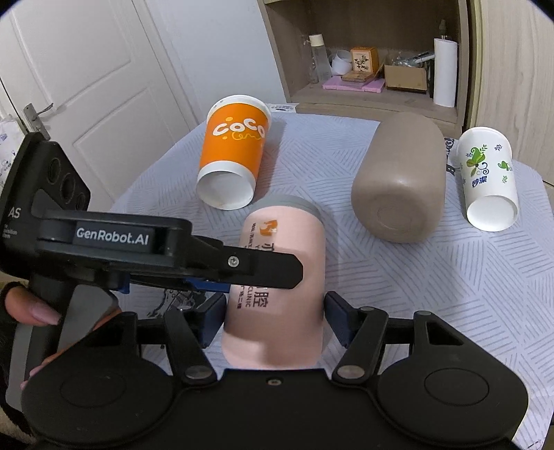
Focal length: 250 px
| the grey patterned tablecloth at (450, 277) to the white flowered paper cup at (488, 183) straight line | 3.4 inches |
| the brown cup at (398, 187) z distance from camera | 6.2 inches |
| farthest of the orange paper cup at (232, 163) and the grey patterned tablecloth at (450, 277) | the orange paper cup |
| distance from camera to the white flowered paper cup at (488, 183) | 6.0 inches |
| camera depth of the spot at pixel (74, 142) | 33.0 inches |
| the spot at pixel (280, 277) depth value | 4.7 inches |
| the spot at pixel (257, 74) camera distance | 40.1 inches |
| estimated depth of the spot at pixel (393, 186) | 6.2 inches |
